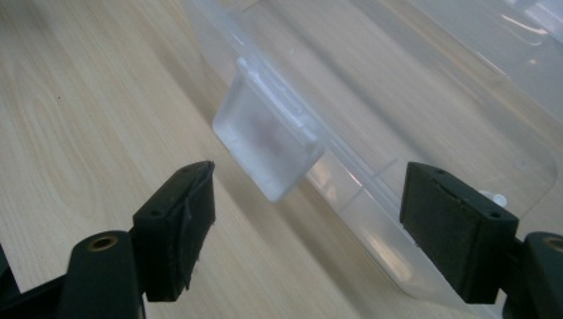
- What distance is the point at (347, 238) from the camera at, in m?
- Around 0.22 m.
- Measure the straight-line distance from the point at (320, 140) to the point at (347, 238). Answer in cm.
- Estimated: 11 cm.
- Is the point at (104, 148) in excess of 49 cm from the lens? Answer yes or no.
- no
